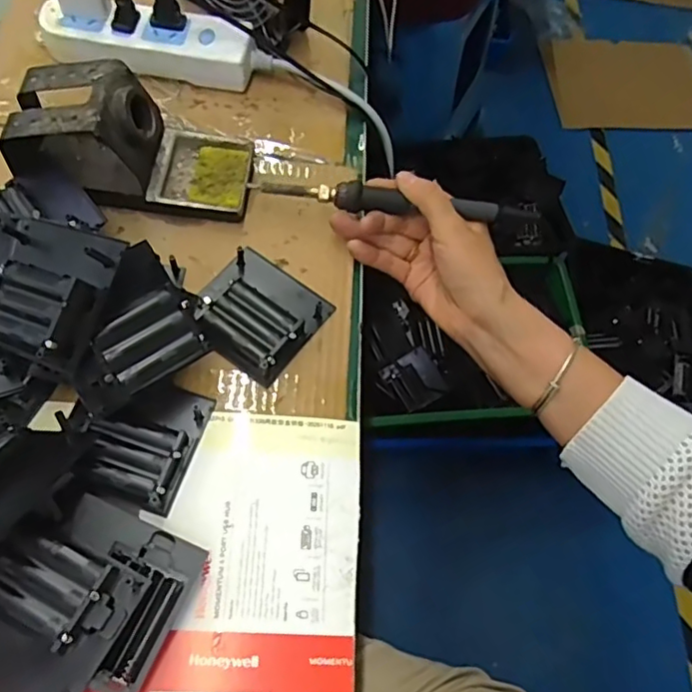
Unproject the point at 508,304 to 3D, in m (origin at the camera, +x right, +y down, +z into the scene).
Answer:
(0.110, -0.028, 0.405)

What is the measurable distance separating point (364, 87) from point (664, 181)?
1.29m

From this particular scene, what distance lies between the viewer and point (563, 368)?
15.50 inches

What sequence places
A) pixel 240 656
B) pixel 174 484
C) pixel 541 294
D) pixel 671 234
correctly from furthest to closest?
pixel 671 234
pixel 541 294
pixel 174 484
pixel 240 656

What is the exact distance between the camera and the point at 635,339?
106.2cm

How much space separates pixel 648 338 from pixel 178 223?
0.92m

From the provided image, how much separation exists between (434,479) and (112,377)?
90.7cm

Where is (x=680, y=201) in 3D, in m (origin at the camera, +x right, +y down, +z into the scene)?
(0.838, -0.362, 1.512)

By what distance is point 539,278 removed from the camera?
1030 millimetres

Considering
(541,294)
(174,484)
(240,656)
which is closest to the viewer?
(240,656)

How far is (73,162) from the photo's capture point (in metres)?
0.45

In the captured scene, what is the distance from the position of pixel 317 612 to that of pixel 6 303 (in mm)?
244

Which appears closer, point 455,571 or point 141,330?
point 141,330

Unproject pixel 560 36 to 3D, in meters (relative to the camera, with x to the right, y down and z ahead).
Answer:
(0.621, -0.895, 1.751)

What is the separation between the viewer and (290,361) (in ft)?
1.31

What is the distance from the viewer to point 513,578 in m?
1.08

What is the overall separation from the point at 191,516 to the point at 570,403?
0.832ft

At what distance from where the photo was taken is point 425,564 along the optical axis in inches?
44.68

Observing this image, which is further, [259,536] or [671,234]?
[671,234]

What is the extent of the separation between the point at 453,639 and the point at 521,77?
141.7cm

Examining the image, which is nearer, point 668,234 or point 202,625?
point 202,625

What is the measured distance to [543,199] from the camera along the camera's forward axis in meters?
1.05

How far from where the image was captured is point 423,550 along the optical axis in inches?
44.93
